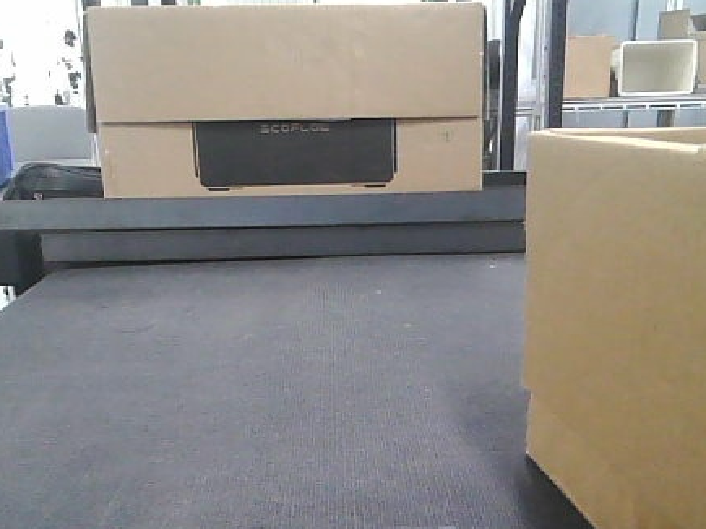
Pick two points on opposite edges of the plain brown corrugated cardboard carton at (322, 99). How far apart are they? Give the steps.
Physical span: about 48.6 cm
Endpoints: (95, 102), (481, 98)
Span in pixels = sqrt((481 - 95)^2 + (102 - 98)^2) = 386 px
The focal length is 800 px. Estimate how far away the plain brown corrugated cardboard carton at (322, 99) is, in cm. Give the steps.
Depth = focal length * physical span / span in pixels = 800 * 48.6 / 386 = 100.7 cm
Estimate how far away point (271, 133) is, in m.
1.029
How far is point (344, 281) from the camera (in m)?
0.926
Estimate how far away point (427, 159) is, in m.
1.056
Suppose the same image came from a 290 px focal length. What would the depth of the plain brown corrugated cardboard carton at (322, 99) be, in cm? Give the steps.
Depth = focal length * physical span / span in pixels = 290 * 48.6 / 386 = 36.5 cm
